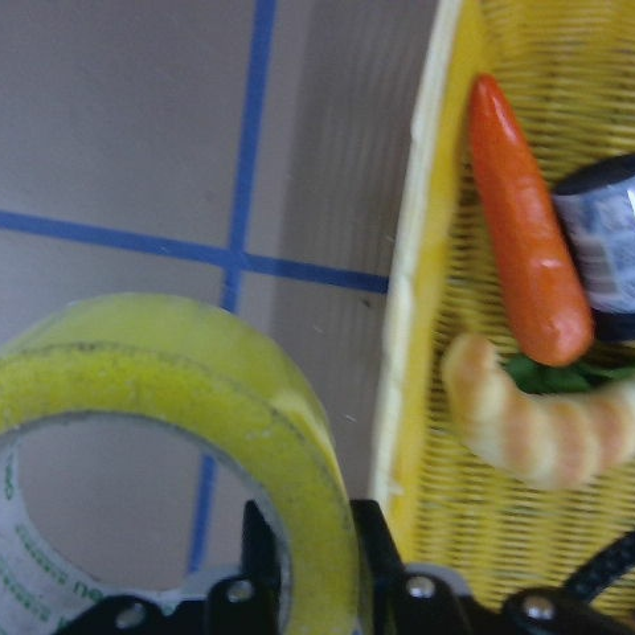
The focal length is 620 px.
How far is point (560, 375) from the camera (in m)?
0.34
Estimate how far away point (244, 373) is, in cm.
13.3
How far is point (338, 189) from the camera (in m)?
0.33
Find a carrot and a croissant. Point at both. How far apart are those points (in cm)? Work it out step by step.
Carrot: at (548, 311), depth ≈ 30.1 cm
Croissant: at (554, 442), depth ≈ 31.9 cm
Gap in the image plane ≈ 6.9 cm
Depth gap = 31.9 − 30.1 = 1.8 cm
Total distance = √(gap in the image plane² + depth gap²) = √(6.9² + 1.8²) = 7.1 cm
